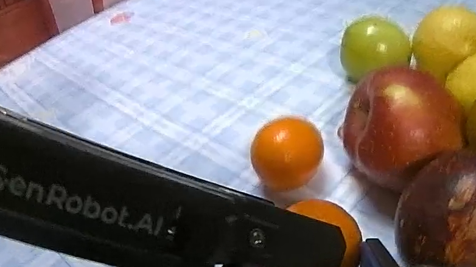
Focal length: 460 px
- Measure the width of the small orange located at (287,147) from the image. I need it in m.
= 0.035
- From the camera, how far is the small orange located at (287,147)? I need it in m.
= 0.216
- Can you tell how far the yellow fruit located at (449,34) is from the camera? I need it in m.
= 0.266
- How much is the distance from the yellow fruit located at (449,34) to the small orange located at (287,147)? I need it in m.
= 0.129
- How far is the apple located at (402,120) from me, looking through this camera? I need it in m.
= 0.196
